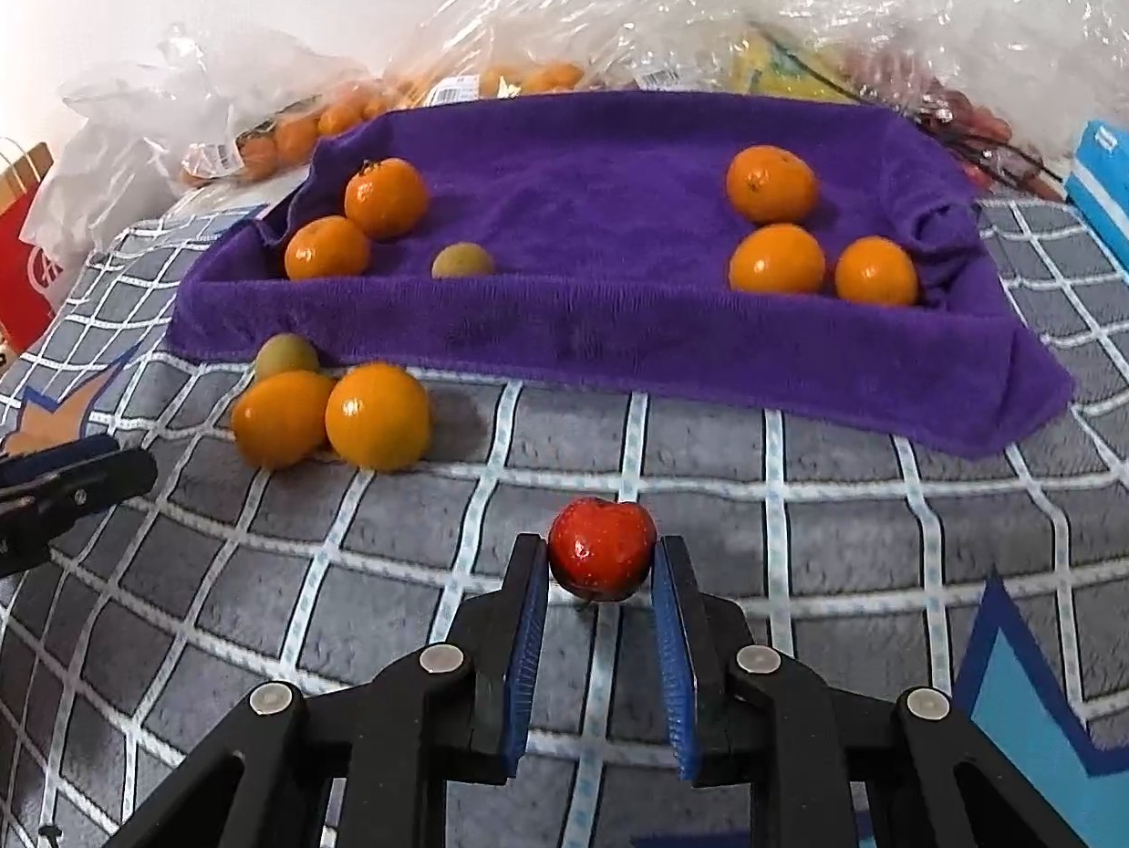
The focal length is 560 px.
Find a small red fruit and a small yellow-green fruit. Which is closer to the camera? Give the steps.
Small red fruit: at (601, 546), depth ≈ 11.3 cm
Small yellow-green fruit: at (460, 260), depth ≈ 20.9 cm
Depths: 11.3 < 20.9
Closer to the camera: small red fruit
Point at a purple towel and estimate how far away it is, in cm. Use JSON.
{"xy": [608, 218], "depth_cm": 25.8}
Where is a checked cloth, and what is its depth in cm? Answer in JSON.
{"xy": [771, 518], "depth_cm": 14.7}
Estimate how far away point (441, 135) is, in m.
0.323
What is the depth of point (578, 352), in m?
0.179
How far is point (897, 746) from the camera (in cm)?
6.0
